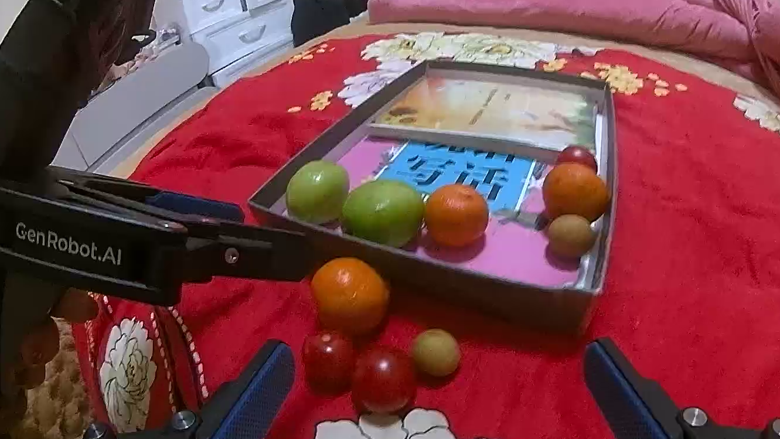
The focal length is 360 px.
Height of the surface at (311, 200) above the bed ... 3.1 cm.
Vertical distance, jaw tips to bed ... 4.5 cm.
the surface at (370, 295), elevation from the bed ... 2.1 cm.
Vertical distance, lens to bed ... 16.4 cm.
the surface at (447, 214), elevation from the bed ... 2.6 cm.
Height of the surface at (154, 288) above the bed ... 11.6 cm.
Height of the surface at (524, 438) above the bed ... 0.0 cm.
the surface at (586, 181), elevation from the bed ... 3.3 cm.
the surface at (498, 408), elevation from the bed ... 0.0 cm.
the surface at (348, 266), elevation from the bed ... 2.7 cm.
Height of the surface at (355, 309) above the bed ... 2.1 cm.
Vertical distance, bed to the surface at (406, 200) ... 3.3 cm.
